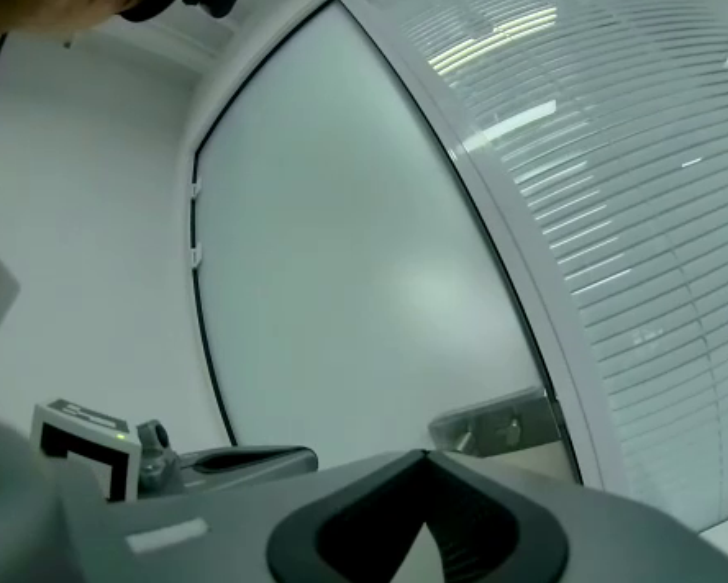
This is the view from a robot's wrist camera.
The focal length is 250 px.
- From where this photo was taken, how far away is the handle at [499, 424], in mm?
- Roughly 250 millimeters from the viewpoint.
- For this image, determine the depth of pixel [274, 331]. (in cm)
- Maybe 56.5 centimeters.
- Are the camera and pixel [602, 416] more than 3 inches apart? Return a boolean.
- True
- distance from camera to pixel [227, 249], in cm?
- Pixel [227, 249] sits about 74.8 centimeters away.
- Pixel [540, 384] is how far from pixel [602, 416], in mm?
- Roughly 86 millimeters.
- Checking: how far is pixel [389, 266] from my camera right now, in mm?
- Depth: 391 millimeters.
